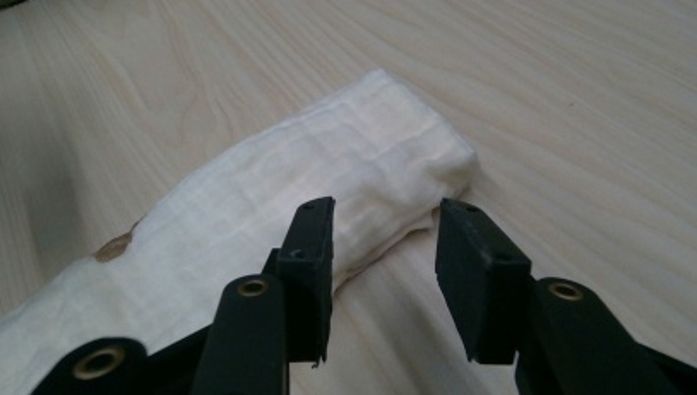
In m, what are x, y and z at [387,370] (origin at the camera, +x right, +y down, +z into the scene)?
(0.013, 0.057, 0.122)

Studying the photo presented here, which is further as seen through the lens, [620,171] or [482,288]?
[620,171]

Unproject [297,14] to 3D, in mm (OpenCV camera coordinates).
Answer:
(-30, -109, 221)

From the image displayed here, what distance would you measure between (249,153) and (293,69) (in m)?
0.069

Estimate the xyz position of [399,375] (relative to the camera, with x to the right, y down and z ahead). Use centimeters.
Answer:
(1.7, 5.8, 12.1)

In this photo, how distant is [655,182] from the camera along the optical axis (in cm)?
14.6

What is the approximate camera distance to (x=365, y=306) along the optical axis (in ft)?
0.435

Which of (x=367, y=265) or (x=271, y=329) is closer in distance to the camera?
(x=271, y=329)

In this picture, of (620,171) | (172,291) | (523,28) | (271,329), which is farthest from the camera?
(523,28)

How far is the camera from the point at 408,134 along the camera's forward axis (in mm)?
146

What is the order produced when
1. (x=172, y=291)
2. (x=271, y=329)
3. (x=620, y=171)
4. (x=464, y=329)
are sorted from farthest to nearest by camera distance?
(x=620, y=171) → (x=172, y=291) → (x=464, y=329) → (x=271, y=329)

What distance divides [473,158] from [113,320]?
0.132 meters

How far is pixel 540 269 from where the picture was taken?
5.25 inches

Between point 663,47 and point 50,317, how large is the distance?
27.7 cm

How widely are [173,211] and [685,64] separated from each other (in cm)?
24.0

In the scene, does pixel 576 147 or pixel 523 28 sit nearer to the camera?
pixel 576 147

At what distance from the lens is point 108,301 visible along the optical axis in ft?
0.385

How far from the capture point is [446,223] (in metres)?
0.094

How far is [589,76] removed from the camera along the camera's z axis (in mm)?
177

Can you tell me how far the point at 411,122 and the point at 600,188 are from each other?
8.0cm

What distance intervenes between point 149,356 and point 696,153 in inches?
7.96

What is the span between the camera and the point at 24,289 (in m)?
0.148

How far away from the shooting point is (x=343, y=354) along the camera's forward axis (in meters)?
0.125
